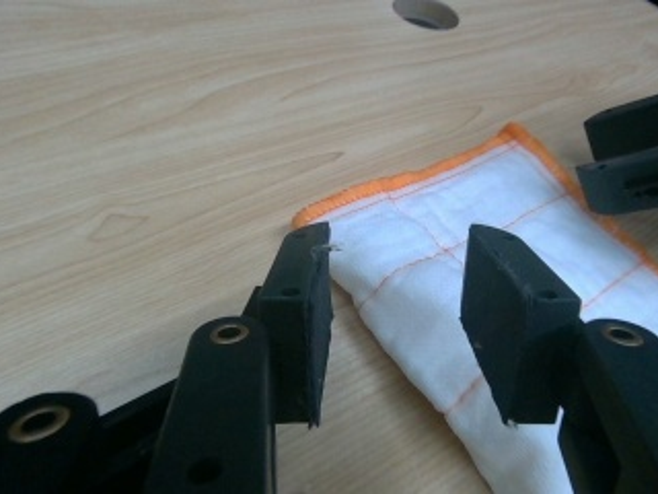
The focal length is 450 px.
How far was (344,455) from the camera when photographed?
0.135 m

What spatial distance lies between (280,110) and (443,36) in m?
0.146

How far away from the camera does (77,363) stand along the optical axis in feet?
0.469

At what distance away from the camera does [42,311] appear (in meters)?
0.152

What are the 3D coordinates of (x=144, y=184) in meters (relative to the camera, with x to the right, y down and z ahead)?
(-0.076, -0.026, 0.190)

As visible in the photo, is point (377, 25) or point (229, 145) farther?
point (377, 25)

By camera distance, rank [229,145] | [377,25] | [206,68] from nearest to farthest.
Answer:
[229,145], [206,68], [377,25]

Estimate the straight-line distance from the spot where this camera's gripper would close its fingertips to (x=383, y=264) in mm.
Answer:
46

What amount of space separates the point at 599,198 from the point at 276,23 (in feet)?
0.700

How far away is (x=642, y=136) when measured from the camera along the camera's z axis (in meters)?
0.201

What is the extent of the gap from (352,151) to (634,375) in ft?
0.577

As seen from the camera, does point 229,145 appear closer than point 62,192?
No

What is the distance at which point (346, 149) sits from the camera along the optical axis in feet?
0.717

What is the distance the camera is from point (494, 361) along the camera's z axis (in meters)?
0.083

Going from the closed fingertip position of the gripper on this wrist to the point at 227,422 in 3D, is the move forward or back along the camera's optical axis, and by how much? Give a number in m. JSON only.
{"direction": "back", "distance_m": 0.055}

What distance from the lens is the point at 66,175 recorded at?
0.615 feet

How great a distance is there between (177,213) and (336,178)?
0.230 ft

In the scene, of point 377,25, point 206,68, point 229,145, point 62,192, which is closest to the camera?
point 62,192

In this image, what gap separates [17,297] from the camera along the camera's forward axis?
15.4cm

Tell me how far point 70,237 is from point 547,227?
7.80 inches

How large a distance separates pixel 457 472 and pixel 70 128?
208 millimetres

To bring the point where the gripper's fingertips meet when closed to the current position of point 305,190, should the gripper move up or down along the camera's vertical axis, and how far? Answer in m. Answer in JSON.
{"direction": "up", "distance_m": 0.027}

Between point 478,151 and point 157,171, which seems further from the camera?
point 478,151

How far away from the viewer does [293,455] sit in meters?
0.134

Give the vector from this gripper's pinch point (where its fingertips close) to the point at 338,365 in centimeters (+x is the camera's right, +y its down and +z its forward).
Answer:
(-1.4, 3.8, 4.1)

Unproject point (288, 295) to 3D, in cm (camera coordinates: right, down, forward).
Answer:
(-0.7, 0.8, 7.7)

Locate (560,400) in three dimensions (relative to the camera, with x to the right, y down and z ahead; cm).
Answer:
(3.9, 2.6, 7.3)
